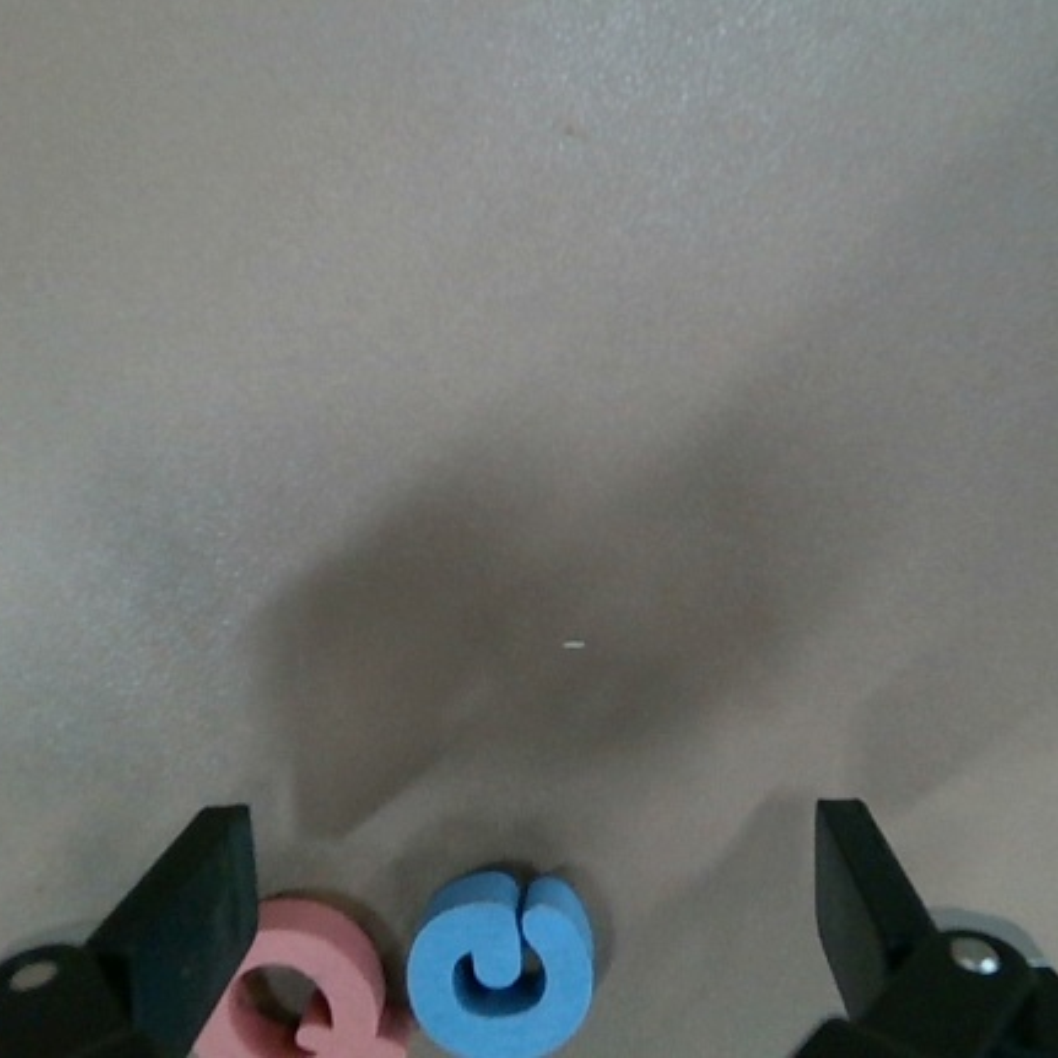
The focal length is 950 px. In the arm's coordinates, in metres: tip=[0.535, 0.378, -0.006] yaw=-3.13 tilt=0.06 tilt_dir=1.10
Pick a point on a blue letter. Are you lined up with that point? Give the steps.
Blue letter: at (497, 968)
Going straight down, the gripper lands at: (534, 818)
Offset right in the image ≈ -0.006 m
Offset up in the image ≈ -0.024 m
Image right, in the arm's axes = (cos(yaw), sin(yaw)) = (cos(-3.13), sin(-3.13)) = (-1.000, -0.012)
Image up, in the arm's axes = (-sin(yaw), cos(yaw)) = (0.012, -1.000)
Move = offset right × image right + offset up × image up = -0.006 × (-1.000, -0.012) + (-0.024) × (0.012, -1.000) = (0.006, 0.024) m
Target = tip + move = (0.535, 0.378) + (0.006, 0.024) = (0.541, 0.402) m
Length of the move = √(0.006² + 0.024²) = 0.025 m
Lined up (within 0.02 m)? 0.025 ≥ 0.02, so no
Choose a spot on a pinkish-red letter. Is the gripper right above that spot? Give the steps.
Pinkish-red letter: at (317, 997)
Going straight down, the gripper lands at: (534, 818)
Offset right in the image ≈ -0.039 m
Offset up in the image ≈ -0.033 m
Image right, in the arm's axes = (cos(yaw), sin(yaw)) = (cos(-3.13), sin(-3.13)) = (-1.000, -0.012)
Image up, in the arm's axes = (-sin(yaw), cos(yaw)) = (0.012, -1.000)
Move = offset right × image right + offset up × image up = -0.039 × (-1.000, -0.012) + (-0.033) × (0.012, -1.000) = (0.039, 0.033) m
Target = tip + move = (0.535, 0.378) + (0.039, 0.033) = (0.574, 0.411) m
Length of the move = √(0.039² + 0.033²) = 0.051 m
Lined up (within 0.02 m)? 0.051 ≥ 0.02, so no
